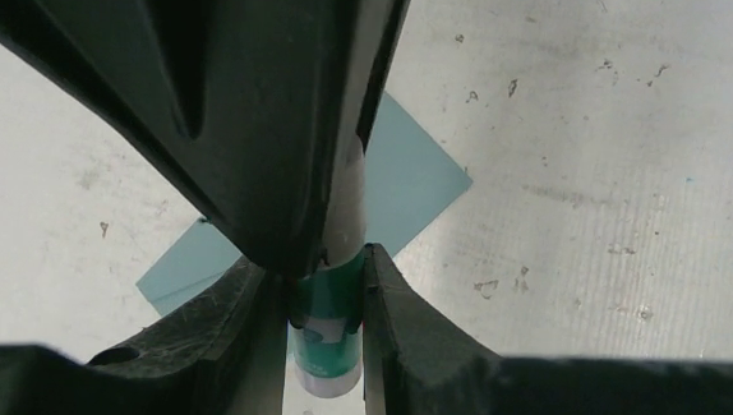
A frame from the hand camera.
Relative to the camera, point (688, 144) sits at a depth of 31.6 cm.
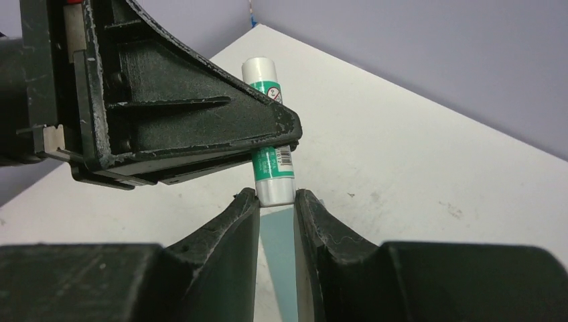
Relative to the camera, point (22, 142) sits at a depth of 12.6 cm.
